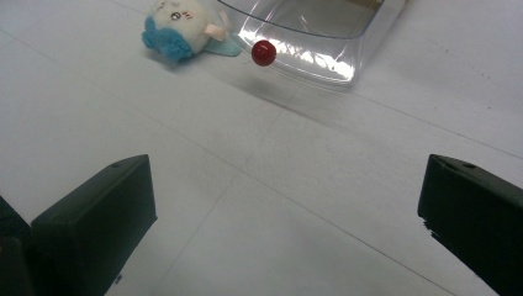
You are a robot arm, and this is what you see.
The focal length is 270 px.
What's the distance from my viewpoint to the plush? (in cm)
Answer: 21.4
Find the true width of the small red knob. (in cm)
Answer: 1.6
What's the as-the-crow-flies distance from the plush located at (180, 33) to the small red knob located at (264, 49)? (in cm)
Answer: 7.9
